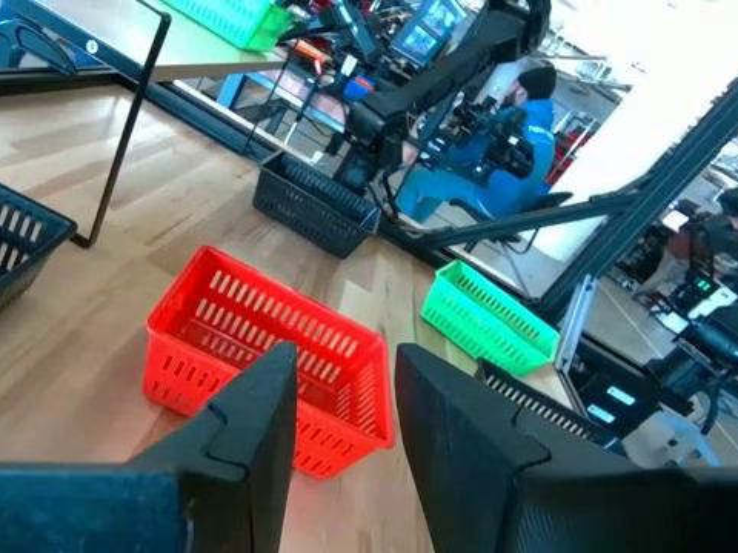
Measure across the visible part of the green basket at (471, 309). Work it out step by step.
Actual size ~ 14.0 cm
Opposite edges: (434, 283), (540, 363)
Size in pixels = sqrt((540 - 434)**2 + (363 - 283)**2) = 133 px
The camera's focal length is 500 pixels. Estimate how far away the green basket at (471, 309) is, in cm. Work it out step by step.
Depth = focal length * actual size / size in pixels = 500 * 14.0 / 133 = 52.6 cm
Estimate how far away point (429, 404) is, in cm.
8.4
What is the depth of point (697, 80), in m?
2.558
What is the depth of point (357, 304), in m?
0.540
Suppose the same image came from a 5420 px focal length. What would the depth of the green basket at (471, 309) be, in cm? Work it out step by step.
Depth = focal length * actual size / size in pixels = 5420 * 14.0 / 133 = 570.5 cm
